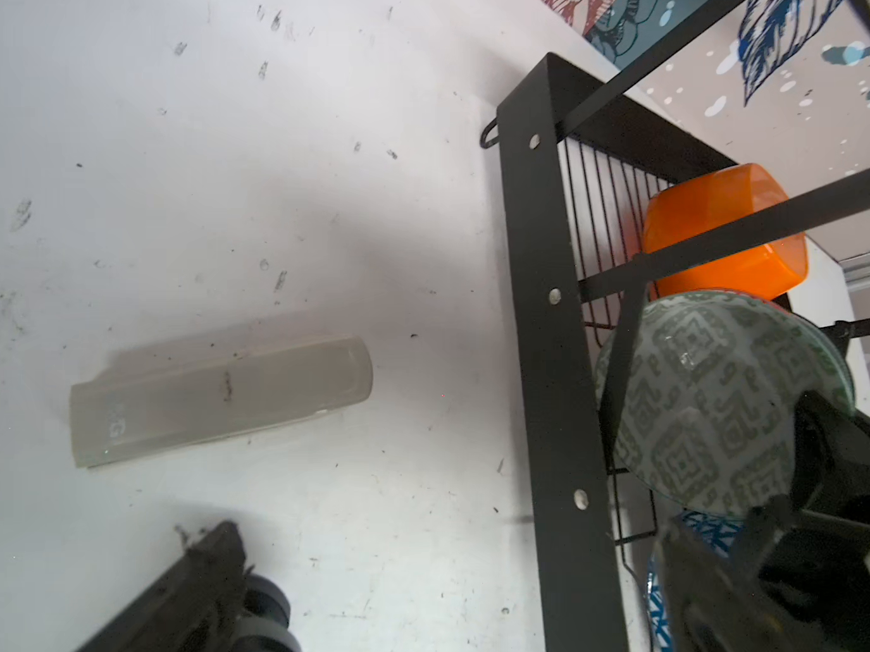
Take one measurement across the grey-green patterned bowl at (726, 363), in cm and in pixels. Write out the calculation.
Physical size ~ 12.2 cm
Edges: (711, 513), (761, 299)
Size in the image = sqrt((761 - 711)**2 + (513 - 299)**2) = 220 px
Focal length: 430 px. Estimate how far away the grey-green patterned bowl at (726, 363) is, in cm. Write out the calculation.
Depth = focal length * physical size / size in the image = 430 * 12.2 / 220 = 23.8 cm
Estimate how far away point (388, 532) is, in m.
0.209
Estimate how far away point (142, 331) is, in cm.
17.8
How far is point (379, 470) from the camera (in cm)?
21.5
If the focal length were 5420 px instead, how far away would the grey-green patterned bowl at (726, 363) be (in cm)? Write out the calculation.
Depth = focal length * physical size / size in the image = 5420 * 12.2 / 220 = 300.6 cm
